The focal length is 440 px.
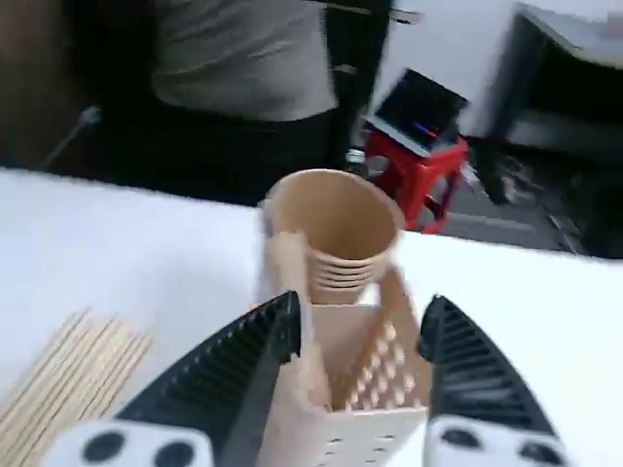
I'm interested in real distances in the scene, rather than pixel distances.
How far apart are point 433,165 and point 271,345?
1.296m

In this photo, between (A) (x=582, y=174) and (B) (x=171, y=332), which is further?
(A) (x=582, y=174)

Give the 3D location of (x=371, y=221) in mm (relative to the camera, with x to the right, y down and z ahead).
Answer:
(41, -4, 276)

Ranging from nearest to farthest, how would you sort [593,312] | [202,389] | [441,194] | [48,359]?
[202,389] < [48,359] < [593,312] < [441,194]

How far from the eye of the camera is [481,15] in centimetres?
183.9

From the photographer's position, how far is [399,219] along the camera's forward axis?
0.257 meters

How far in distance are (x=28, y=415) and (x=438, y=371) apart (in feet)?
1.061

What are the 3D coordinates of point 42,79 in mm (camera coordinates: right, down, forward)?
(-756, -426, 1270)

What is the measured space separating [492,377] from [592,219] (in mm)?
2034

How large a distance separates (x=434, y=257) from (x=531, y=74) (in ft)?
5.686

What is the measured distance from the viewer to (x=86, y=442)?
0.075 m

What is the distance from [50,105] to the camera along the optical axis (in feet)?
4.388

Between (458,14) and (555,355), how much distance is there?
1.787 metres

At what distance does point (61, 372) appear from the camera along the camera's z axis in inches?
13.15

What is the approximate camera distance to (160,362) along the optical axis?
0.352 m

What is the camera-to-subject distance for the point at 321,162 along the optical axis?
2.604 ft

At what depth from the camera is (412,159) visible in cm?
131.8

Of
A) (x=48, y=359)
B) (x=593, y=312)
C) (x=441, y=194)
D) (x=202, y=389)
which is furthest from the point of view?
(x=441, y=194)

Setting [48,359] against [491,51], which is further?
[491,51]

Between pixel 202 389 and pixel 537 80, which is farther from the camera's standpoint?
pixel 537 80

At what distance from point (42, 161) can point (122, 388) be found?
1.249 m

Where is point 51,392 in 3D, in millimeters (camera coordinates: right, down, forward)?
(-186, 120, 322)

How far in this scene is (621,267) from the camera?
52.8 cm
